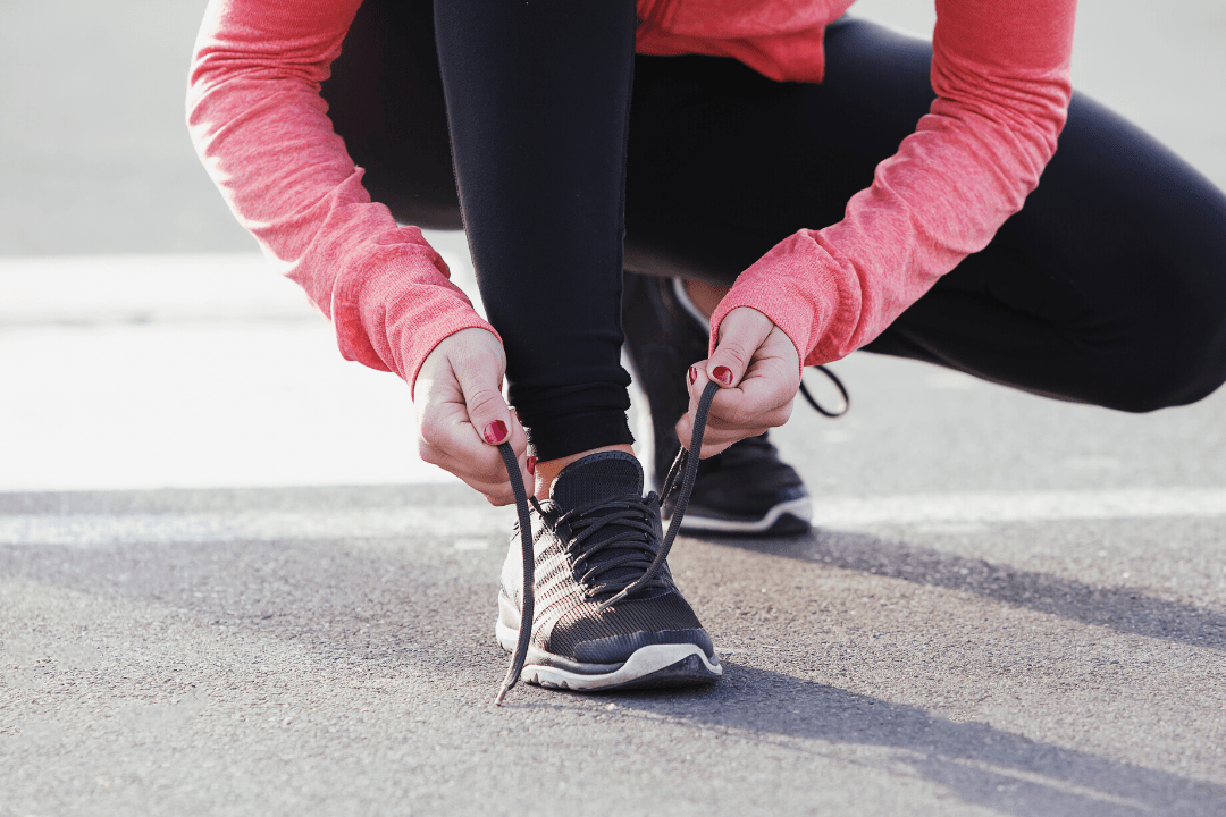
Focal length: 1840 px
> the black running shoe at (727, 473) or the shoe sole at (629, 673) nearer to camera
shoe sole
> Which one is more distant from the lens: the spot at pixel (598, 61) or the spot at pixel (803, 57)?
spot at pixel (803, 57)
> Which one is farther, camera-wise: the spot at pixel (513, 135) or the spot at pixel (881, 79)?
spot at pixel (881, 79)
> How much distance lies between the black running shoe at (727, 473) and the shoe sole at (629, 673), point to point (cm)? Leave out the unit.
36.3
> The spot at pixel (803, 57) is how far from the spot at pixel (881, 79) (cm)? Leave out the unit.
5.8
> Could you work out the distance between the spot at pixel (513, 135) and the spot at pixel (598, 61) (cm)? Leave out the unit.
6.1
